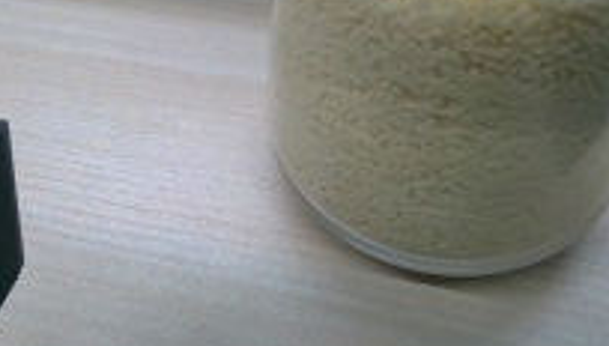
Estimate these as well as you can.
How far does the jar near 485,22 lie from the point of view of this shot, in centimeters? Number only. 5.6
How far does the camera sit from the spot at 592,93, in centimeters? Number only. 6.3
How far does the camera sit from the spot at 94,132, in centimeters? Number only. 10.0
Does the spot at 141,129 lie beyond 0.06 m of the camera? Yes
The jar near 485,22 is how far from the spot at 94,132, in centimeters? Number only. 6.6
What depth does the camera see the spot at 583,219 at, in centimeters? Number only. 8.0
